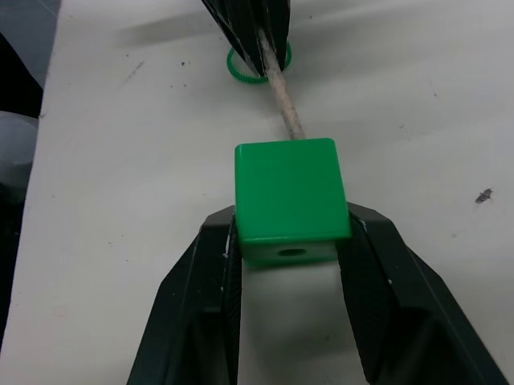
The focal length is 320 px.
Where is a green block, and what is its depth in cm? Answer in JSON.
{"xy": [291, 208], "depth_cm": 7.9}
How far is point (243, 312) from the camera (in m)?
0.095
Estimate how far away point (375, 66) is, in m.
0.137
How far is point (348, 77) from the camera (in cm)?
13.5
